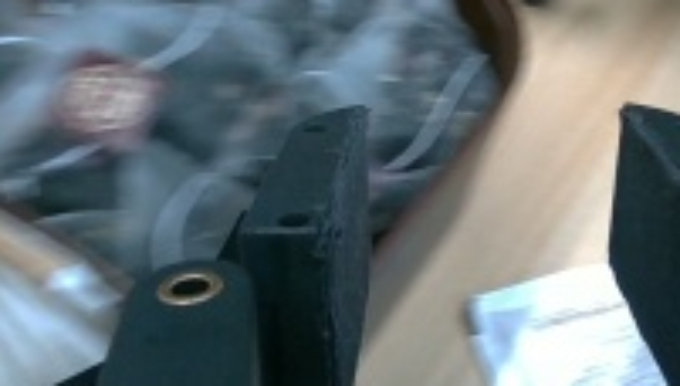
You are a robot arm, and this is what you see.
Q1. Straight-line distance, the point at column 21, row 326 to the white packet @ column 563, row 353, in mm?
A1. ~135 millimetres

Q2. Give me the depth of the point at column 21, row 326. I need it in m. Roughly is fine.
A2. I'd estimate 0.14 metres.

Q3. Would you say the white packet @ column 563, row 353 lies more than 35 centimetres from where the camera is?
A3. No

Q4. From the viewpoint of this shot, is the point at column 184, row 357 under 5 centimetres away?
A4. No

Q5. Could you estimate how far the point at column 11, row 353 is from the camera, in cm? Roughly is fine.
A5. Roughly 14 centimetres.

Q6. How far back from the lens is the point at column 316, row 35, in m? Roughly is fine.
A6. Roughly 0.20 metres from the viewpoint.

